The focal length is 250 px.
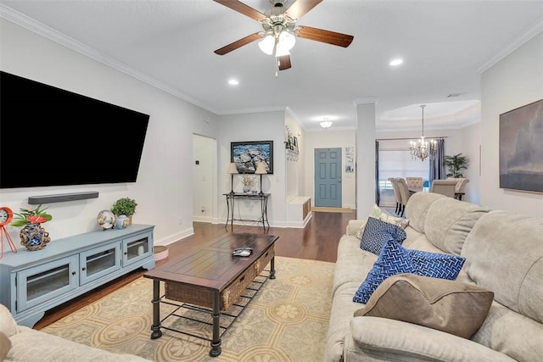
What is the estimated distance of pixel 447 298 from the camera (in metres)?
1.00

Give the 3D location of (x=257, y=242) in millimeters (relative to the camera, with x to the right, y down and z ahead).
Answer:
(-148, 654, 2592)

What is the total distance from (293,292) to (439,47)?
3.20 metres

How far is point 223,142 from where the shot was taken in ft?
18.9

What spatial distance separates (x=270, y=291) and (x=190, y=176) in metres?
2.98

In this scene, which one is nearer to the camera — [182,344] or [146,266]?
[182,344]

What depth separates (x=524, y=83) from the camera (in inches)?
104

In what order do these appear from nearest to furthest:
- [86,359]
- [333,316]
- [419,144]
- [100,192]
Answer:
1. [86,359]
2. [333,316]
3. [100,192]
4. [419,144]

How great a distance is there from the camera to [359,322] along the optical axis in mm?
987

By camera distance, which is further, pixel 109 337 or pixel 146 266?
pixel 146 266

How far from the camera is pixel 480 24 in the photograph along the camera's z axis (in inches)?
95.0

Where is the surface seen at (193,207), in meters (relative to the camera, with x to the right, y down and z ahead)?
(-1.99, 0.67, 6.28)

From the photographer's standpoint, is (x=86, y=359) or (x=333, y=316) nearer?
(x=86, y=359)

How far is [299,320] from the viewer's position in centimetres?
203

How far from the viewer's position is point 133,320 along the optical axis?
204 centimetres

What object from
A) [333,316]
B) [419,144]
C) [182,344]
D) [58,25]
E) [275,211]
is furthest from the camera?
[419,144]

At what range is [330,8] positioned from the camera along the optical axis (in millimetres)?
2176

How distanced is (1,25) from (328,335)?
3.54 metres

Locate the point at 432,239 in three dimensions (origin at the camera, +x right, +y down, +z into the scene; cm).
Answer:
(128, 46, 195)

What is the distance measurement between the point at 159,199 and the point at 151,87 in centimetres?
175

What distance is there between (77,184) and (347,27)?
334cm

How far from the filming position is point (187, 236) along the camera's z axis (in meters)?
4.63

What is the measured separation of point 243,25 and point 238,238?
2206mm
